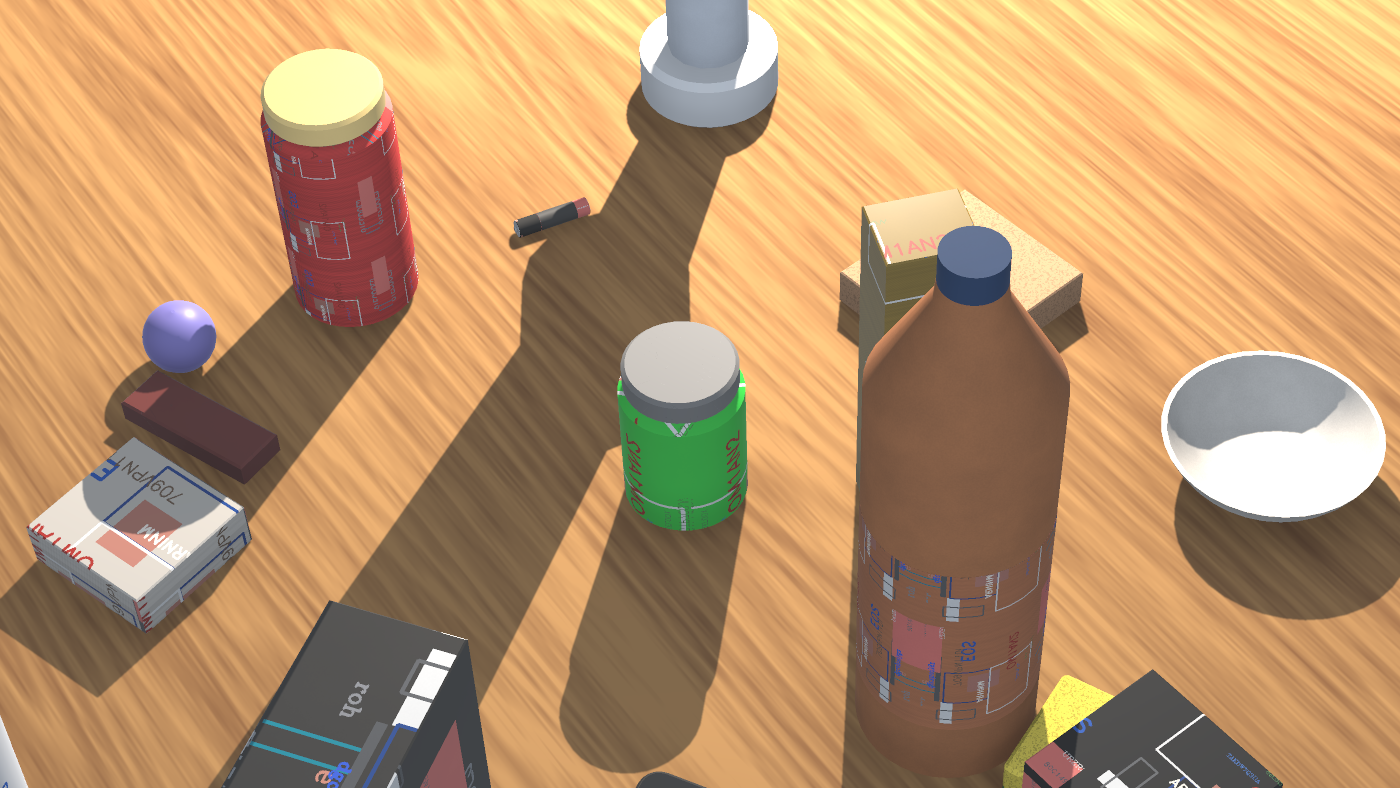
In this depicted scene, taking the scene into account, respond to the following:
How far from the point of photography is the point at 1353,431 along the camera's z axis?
138.6 centimetres

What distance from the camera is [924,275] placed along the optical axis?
123.0 centimetres

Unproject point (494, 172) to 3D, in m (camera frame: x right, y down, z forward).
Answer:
(-0.121, -0.130, 1.563)

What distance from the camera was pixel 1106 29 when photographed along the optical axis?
1.633 meters

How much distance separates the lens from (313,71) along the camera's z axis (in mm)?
1397

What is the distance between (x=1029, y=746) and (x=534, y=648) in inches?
9.98

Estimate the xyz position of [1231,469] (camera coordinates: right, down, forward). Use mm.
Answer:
(278, 39, 1388)

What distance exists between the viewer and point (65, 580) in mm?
1367

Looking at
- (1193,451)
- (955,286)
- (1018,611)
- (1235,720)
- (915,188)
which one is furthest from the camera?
(915,188)

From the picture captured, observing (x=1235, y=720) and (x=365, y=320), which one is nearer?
(x=1235, y=720)

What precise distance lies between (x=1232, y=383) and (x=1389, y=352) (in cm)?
10.1

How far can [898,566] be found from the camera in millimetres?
1166

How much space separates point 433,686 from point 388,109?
40.6 centimetres

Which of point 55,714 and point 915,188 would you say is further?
point 915,188

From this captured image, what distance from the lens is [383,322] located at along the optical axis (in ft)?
4.868

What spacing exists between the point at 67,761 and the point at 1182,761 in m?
0.556

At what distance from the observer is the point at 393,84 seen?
1.618 metres
